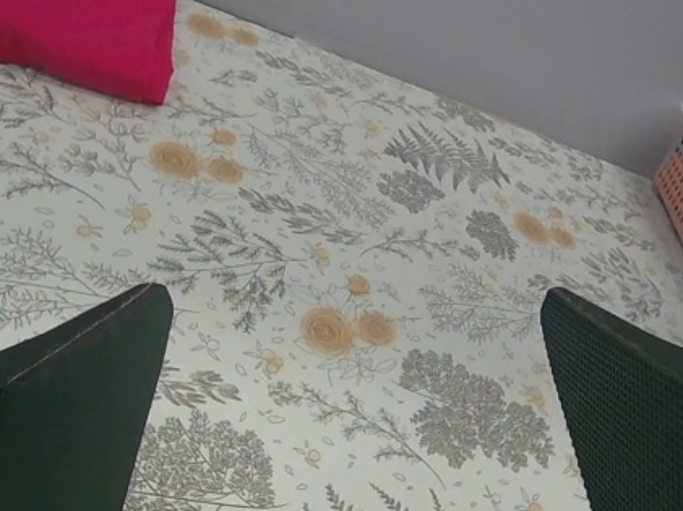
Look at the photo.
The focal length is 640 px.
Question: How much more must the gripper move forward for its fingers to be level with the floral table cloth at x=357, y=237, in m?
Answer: Something like 0.249m.

